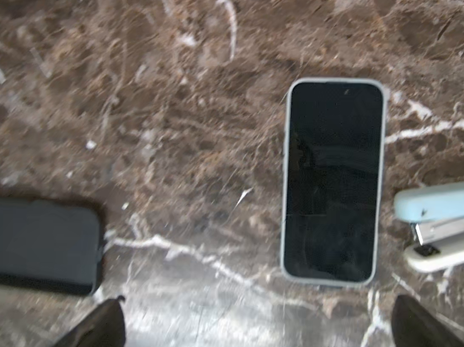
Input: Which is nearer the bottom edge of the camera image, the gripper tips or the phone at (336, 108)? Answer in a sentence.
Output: The gripper tips are nearer the bottom of the camera image than the phone at (336, 108).
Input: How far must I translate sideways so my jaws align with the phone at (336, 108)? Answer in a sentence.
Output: The side offset from the fingertips to the phone at (336, 108) works out to 6.2 cm to the right.
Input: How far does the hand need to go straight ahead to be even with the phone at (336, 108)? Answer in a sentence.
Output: The forward offset of the phone at (336, 108) from the gripper's fingertips along the gripper's pointing direction is 14.6 cm.
